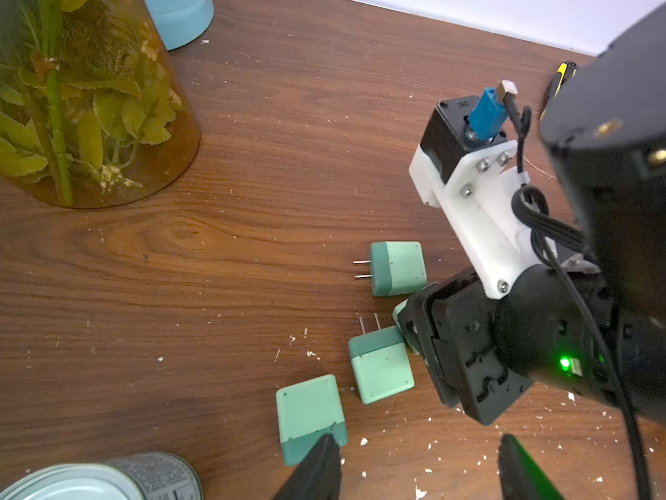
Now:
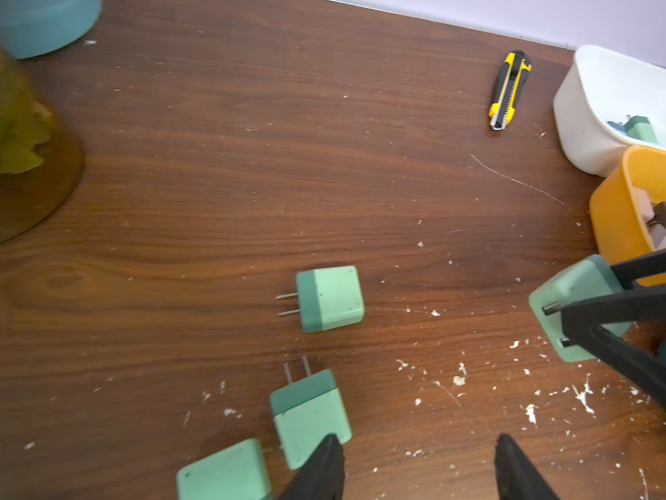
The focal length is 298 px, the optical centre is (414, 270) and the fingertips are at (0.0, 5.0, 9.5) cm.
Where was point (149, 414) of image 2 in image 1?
[248, 347]
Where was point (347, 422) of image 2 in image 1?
[411, 372]
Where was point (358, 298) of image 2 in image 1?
[422, 269]
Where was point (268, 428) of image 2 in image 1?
[341, 370]
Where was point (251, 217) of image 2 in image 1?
[330, 195]
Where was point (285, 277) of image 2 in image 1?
[357, 248]
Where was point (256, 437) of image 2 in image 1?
[334, 375]
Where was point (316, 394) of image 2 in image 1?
[386, 344]
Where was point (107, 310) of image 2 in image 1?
[216, 260]
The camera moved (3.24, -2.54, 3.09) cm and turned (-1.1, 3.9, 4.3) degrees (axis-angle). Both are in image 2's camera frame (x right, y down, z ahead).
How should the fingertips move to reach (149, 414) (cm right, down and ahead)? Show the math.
In image 1: (248, 347)
Lens distortion: small
With the camera's turn undone = (248, 347) rotated by (1.1, -3.9, -4.3) degrees = (228, 357)
Shift in x = 228 - 149 = 79 px
Pixels from centre = 228 - 414 = -186 px
Depth = (focal length * move right - pixels from centre * move ahead) / shift = (298 * 3.24 - (-186) * 3.09) / 79 = (965.52 - (-574.74)) / 79 = 1540.26 / 79 = 19.5 cm
Right of the camera ≈ -17.4 cm
Down from the camera ≈ 8.8 cm
Offset = (right, down, depth) - fingertips = (-17.4, 8.8, 19.5) - (0.0, 5.0, 9.5) = (-17.4, 3.8, 10.0) cm
Between the fingers? no
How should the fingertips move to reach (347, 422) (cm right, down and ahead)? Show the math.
In image 1: (411, 372)
Lens distortion: small
With the camera's turn undone = (411, 372) rotated by (1.1, -3.9, -4.3) degrees = (398, 367)
Shift in y = 367 - 422 = -55 px
Pixels from centre = 367 - 270 = 97 px
Depth = (focal length * move down - pixels from centre * move ahead) / shift = (298 * (-2.54) - 97 * 3.09) / (-55) = (-756.92 - 299.73) / (-55) = -1056.65 / (-55) = 19.2 cm
Right of the camera ≈ -4.3 cm
Down from the camera ≈ 9.1 cm
Offset = (right, down, depth) - fingertips = (-4.3, 9.1, 19.2) - (0.0, 5.0, 9.5) = (-4.3, 4.1, 9.7) cm
Between the fingers? no
